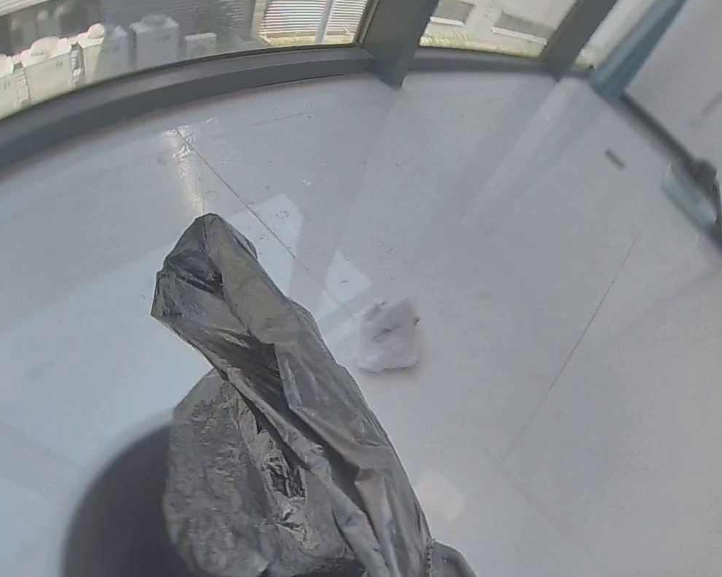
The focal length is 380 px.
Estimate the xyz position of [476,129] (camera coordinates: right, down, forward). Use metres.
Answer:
(0.344, -0.503, 1.125)

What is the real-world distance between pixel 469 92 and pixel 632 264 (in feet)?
2.719

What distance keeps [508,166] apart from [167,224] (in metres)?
0.899

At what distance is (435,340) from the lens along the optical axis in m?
0.604

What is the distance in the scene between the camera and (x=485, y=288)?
2.338 feet

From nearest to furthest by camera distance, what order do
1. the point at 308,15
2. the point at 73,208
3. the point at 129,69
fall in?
the point at 73,208 < the point at 129,69 < the point at 308,15

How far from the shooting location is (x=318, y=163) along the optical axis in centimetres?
78.3

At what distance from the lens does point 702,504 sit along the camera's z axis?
546 mm

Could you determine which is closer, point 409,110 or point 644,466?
point 644,466

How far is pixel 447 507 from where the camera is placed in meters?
0.446

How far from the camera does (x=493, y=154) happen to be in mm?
1059

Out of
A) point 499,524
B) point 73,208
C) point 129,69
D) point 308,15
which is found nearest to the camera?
point 499,524

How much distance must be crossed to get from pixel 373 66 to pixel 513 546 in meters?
1.268

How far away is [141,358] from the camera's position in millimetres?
459

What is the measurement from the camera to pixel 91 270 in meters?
0.507

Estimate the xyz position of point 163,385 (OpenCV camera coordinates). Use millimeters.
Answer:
(-252, 115, 447)

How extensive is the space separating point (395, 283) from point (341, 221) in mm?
155

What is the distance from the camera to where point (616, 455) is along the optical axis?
566mm

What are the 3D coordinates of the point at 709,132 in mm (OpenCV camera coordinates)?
(2486, -1286, 2048)

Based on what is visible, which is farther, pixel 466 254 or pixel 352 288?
pixel 466 254

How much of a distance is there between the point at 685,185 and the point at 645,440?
1.766 m

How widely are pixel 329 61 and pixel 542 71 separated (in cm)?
160.1

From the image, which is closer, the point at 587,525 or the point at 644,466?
the point at 587,525
